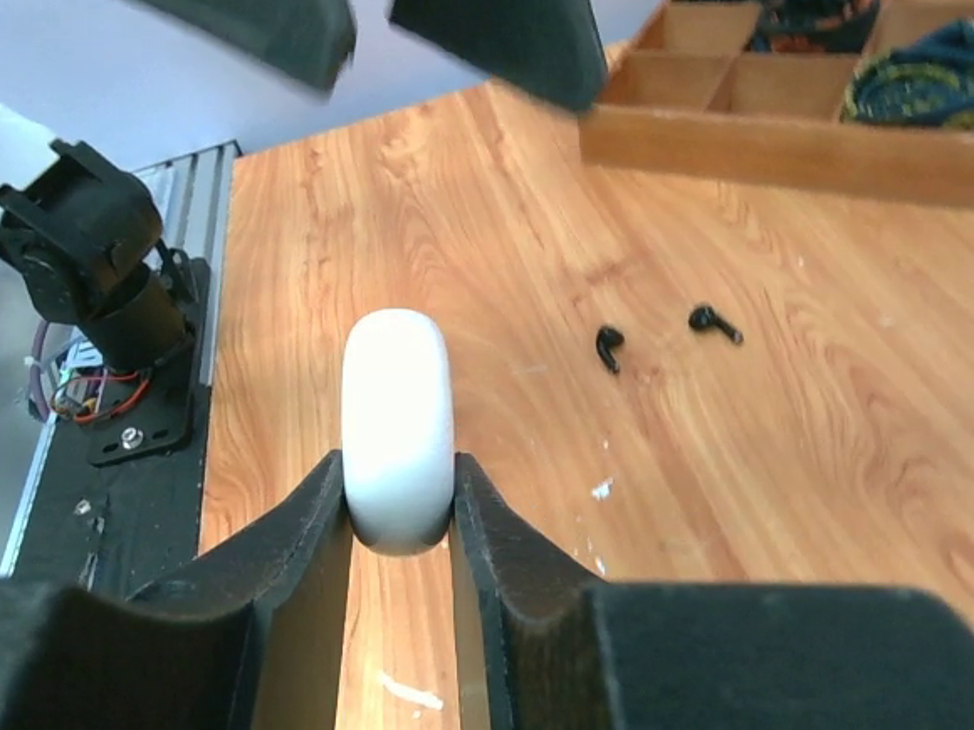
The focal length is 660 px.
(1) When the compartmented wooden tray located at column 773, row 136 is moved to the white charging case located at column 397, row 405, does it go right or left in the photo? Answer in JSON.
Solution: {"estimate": "left"}
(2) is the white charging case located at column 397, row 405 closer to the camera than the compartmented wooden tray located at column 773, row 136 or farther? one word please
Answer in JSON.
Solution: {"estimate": "closer"}
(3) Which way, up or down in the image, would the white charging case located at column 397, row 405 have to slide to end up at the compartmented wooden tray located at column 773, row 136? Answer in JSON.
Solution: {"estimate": "up"}
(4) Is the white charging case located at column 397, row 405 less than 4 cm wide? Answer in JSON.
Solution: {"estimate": true}
